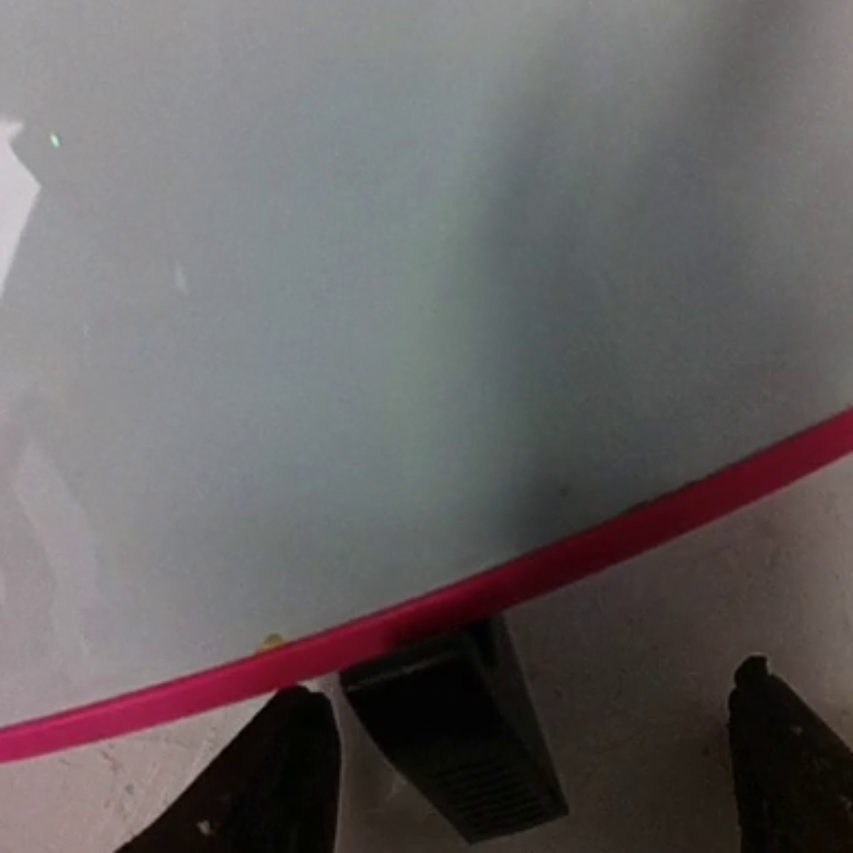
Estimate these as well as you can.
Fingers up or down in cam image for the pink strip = Up.
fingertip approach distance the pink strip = 2.6 cm.
